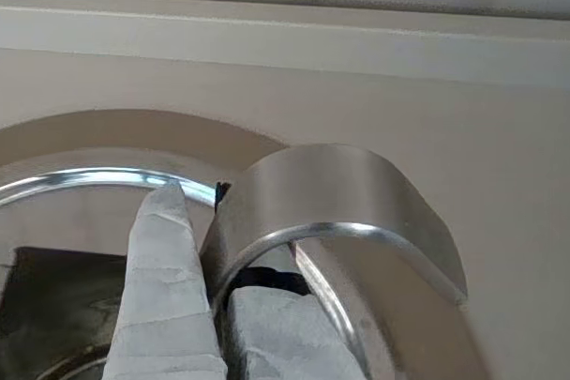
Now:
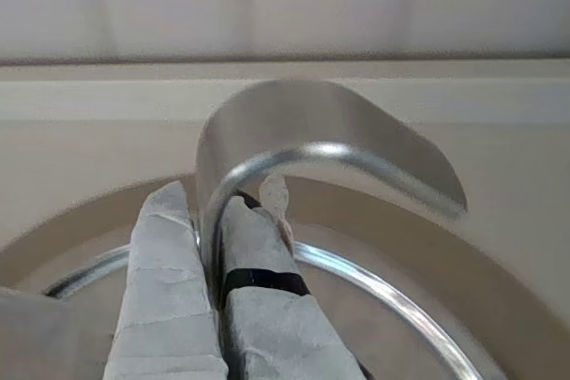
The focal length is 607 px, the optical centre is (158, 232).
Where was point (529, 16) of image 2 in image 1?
out of view
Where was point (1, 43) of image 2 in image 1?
out of view
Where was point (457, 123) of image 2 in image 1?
[371, 75]
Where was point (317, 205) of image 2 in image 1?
[220, 147]
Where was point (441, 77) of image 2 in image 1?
[356, 27]
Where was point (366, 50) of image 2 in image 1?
out of view
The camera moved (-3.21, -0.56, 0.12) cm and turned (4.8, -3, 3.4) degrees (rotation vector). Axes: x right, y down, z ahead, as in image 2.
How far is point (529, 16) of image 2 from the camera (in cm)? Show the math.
Match in image 1: out of view, so can't triangulate
Depth ≈ 28.6 cm
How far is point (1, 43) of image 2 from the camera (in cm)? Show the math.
Match in image 1: out of view, so can't triangulate
Depth ≈ 35.6 cm
